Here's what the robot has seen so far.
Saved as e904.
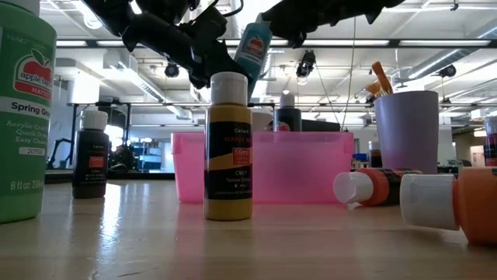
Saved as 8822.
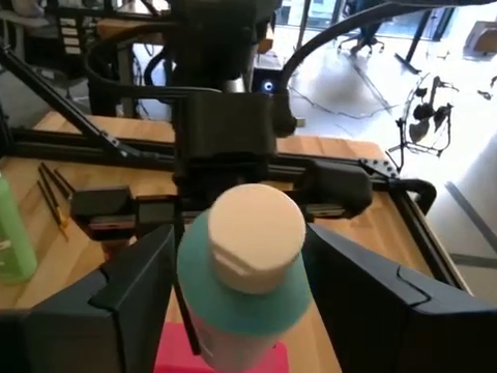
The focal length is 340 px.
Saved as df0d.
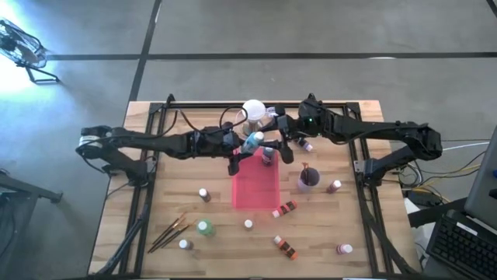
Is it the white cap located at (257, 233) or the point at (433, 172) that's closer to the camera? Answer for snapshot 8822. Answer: The white cap located at (257, 233).
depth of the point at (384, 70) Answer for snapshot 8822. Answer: 4.05 m.
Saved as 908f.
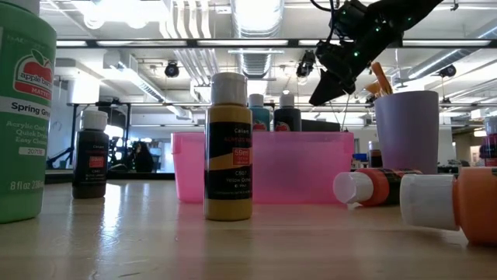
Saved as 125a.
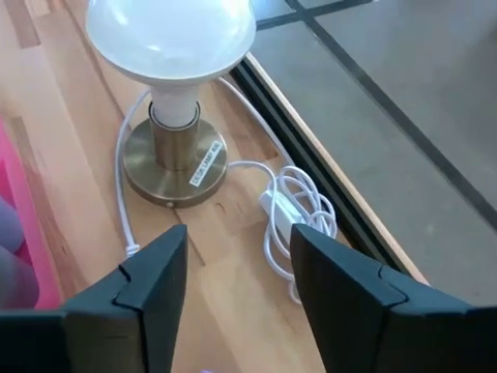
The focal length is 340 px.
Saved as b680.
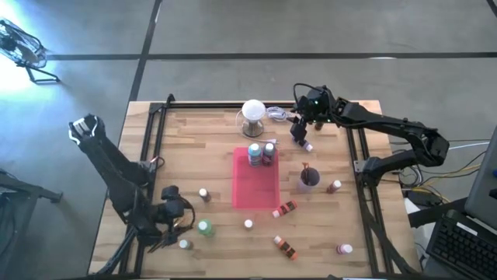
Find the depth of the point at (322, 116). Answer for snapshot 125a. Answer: 1.57 m.
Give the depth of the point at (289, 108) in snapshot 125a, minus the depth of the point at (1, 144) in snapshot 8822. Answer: -0.20 m.
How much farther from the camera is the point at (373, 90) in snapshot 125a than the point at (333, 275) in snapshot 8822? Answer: 1.62 m.
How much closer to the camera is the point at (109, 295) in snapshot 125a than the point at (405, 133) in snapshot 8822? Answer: 2.30 m.
